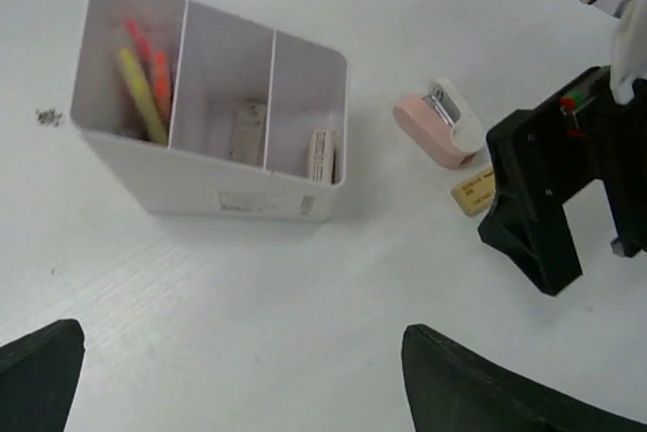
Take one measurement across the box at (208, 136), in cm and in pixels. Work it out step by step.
True span ≈ 12.9 cm
Opposite edges: (195, 214), (230, 15)
Span in the image = √((230 − 195)² + (214 − 15)²) = 202 px
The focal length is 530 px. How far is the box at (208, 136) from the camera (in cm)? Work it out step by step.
Depth = focal length × true span / span in the image = 530 × 12.9 / 202 = 33.8 cm
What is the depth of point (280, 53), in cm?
33.3
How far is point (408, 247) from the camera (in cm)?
37.7
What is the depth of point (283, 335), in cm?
36.6
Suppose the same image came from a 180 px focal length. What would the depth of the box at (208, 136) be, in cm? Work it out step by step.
Depth = focal length × true span / span in the image = 180 × 12.9 / 202 = 11.5 cm
